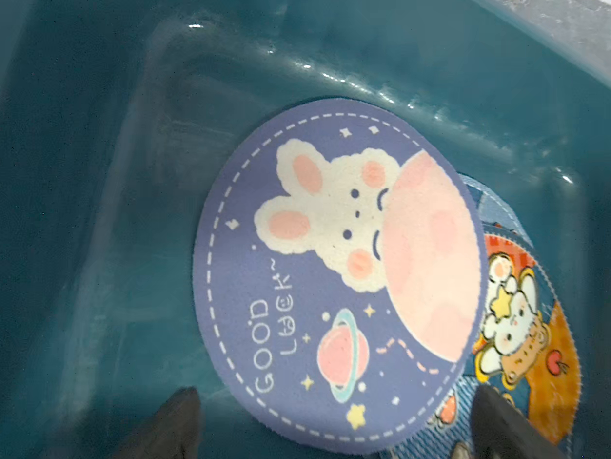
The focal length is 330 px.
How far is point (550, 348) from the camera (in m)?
0.24
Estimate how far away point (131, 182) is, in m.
0.15
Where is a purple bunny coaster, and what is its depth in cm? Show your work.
Location: (336, 276)
Edge pixels: (283, 435), (393, 115)
Size in the image = sqrt((393 - 283)^2 + (435 - 115)^2) = 338 px
Real size: about 17.4 cm
Depth = focal length * real size / size in the image = 330 * 17.4 / 338 = 17.0 cm
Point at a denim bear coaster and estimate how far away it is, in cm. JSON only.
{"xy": [518, 337], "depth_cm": 22.4}
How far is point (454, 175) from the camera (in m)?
0.21
